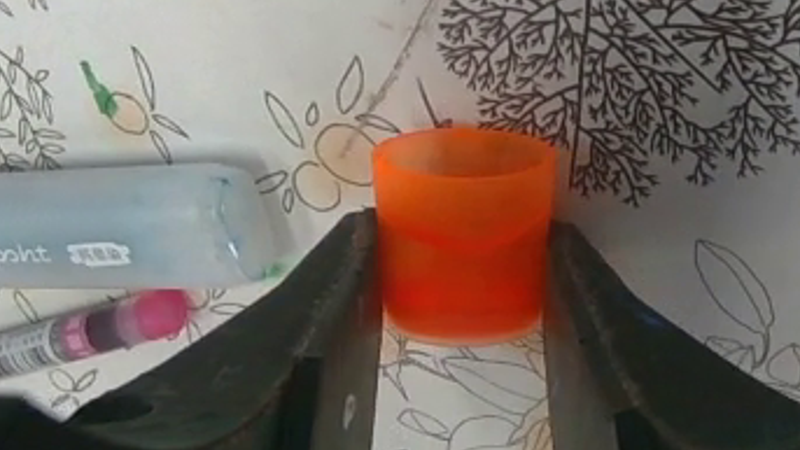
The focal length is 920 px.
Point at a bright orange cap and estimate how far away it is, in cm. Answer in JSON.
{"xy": [467, 231], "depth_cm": 13.3}
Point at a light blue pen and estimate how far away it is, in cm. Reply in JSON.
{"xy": [1, 225], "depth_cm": 16.3}
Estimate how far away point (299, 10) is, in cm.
14.2
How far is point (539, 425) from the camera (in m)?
0.174
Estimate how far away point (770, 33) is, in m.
0.125
